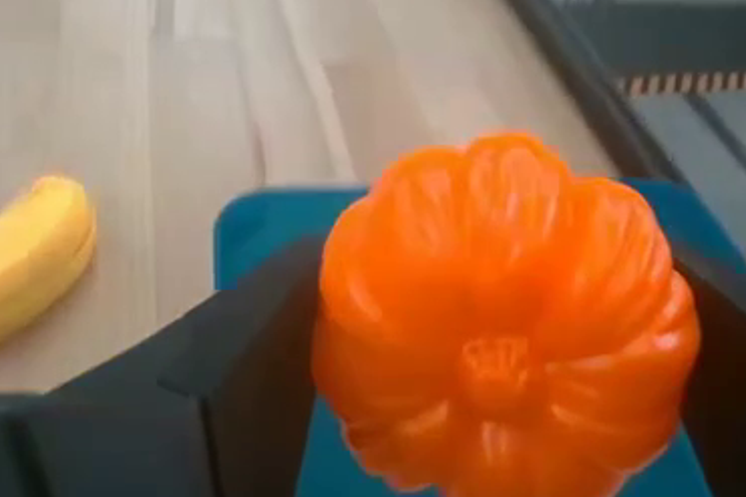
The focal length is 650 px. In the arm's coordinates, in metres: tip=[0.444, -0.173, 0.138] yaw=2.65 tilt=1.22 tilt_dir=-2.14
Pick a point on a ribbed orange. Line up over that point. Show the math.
Ribbed orange: pixel (505, 318)
Going straight down, the gripper lands at: (477, 278)
Error right in the image: about -0.002 m
Error up in the image: about -0.022 m
Image right, in the arm's axes = (cos(yaw), sin(yaw)) = (cos(2.65), sin(2.65)) = (-0.882, 0.472)
Image up, in the arm's axes = (-sin(yaw), cos(yaw)) = (-0.472, -0.882)
Move = error right * image right + error up * image up = -0.002 * (-0.882, 0.472) + (-0.022) * (-0.472, -0.882) = (0.012, 0.018) m
Goal = tip + move = (0.444, -0.173) + (0.012, 0.018) = (0.456, -0.155) m
Length of the move = sqrt(0.012^2 + 0.018^2) = 0.022 m
Lined up before moving (within 0.02 m)? 0.022 >= 0.02, so no
